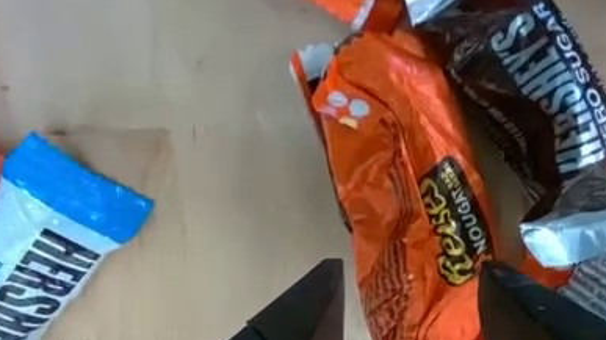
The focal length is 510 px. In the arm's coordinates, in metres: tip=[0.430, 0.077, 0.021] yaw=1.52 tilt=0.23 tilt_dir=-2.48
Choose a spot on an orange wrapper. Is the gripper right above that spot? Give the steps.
Orange wrapper: at (407, 182)
Spot straight below the gripper: (426, 281)
Gap right in the picture ≈ -0.005 m
Gap up in the picture ≈ 0.022 m
Picture right, in the arm's axes = (cos(yaw), sin(yaw)) = (cos(1.52), sin(1.52)) = (0.051, 0.999)
Picture up, in the arm's axes = (-sin(yaw), cos(yaw)) = (-0.999, 0.051)
Move = gap right · picture right + gap up · picture up = -0.005 · (0.051, 0.999) + 0.022 · (-0.999, 0.051) = (-0.022, -0.004) m
New position = tip + move = (0.430, 0.077) + (-0.022, -0.004) = (0.408, 0.073) m
Length of the move = √((-0.022)² + (-0.004)²) = 0.022 m
Lined up (within 0.02 m)? 0.022 ≥ 0.02, so no
